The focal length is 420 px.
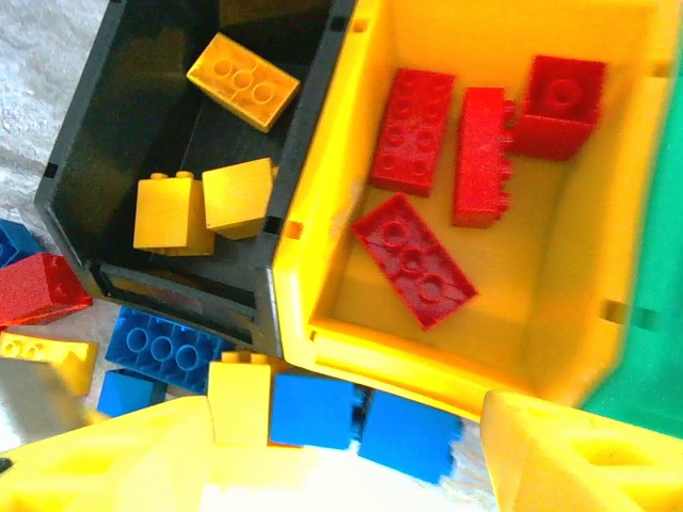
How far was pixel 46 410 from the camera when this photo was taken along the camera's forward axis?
0.369 feet

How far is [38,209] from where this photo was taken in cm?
18.8

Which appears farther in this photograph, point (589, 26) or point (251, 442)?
point (251, 442)

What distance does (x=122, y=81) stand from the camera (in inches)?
8.08

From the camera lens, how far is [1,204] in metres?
0.29

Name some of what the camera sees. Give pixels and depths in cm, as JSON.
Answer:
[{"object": "yellow container", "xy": [513, 310], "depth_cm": 21.1}, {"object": "black container", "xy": [116, 117], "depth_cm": 20.8}]

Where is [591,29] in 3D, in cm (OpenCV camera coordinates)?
(10.2, -9.3, 16.9)

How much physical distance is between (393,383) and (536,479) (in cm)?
11.9

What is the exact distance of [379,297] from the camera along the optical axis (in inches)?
8.82

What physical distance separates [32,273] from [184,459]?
0.22 meters

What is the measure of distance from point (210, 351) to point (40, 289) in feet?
0.35

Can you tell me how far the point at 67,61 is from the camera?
0.30 metres

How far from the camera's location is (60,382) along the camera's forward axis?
12.4cm

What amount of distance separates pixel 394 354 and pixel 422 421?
0.04m

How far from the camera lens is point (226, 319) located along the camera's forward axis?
0.675 feet

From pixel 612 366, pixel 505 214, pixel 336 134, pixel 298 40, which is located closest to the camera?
pixel 612 366

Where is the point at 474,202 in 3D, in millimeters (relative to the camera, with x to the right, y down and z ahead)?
(61, -25, 195)

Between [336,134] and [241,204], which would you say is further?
[241,204]
